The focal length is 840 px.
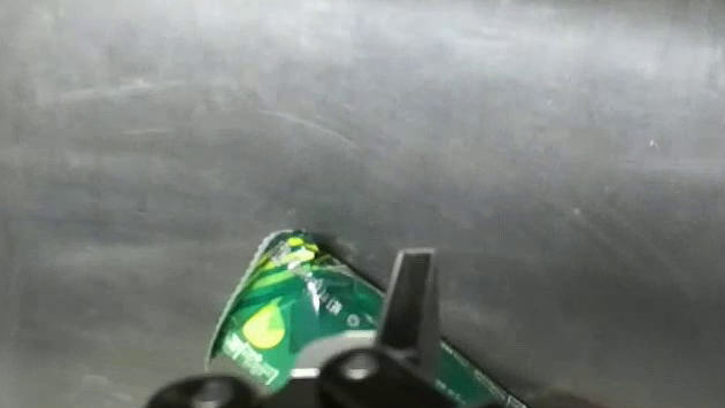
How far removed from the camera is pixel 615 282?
25.7 centimetres

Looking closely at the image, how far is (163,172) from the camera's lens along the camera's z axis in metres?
0.276

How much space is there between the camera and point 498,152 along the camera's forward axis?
0.254 meters

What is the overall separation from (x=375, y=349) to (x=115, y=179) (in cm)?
18.1

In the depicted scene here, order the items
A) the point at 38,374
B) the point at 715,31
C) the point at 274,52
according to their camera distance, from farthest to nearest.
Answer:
1. the point at 38,374
2. the point at 274,52
3. the point at 715,31

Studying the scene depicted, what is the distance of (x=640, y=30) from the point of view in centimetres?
23.5

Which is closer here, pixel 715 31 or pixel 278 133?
pixel 715 31

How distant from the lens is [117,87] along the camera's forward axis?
0.270m

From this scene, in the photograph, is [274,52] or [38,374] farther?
[38,374]

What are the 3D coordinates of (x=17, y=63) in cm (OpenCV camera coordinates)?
(-10.2, -4.3, 27.3)

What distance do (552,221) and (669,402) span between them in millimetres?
73

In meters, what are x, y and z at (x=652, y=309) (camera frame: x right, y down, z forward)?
(0.092, 0.034, 0.256)

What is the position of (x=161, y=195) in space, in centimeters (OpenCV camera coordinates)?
(-6.2, -0.3, 27.8)

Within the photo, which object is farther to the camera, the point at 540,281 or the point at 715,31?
the point at 540,281

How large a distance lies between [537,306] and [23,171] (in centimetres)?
16.6

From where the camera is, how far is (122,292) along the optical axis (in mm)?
290

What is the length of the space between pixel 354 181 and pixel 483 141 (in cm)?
4.2

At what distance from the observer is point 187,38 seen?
10.32 inches

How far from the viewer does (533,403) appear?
0.274 m

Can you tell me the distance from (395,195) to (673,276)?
9.1 cm

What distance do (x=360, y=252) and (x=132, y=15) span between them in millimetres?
98

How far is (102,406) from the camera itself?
0.990 ft

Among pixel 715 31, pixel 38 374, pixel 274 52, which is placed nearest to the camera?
pixel 715 31
